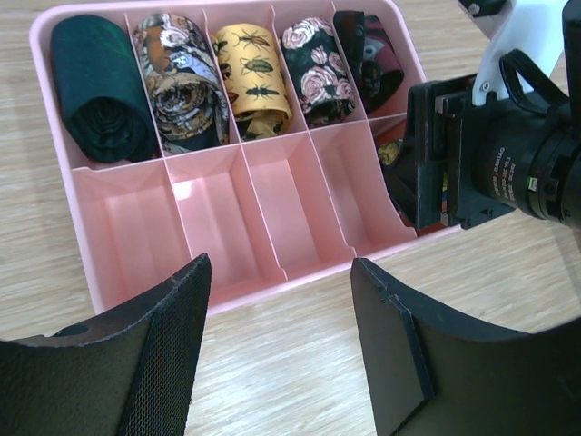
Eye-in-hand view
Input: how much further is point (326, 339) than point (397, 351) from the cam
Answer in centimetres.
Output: 24.4 cm.
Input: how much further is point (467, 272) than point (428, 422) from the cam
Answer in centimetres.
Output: 32.0 cm.
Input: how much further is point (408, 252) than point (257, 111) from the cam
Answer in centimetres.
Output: 7.6 cm.
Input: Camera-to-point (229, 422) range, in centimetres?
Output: 29.7 cm.
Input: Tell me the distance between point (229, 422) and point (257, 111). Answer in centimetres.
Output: 26.4 cm.
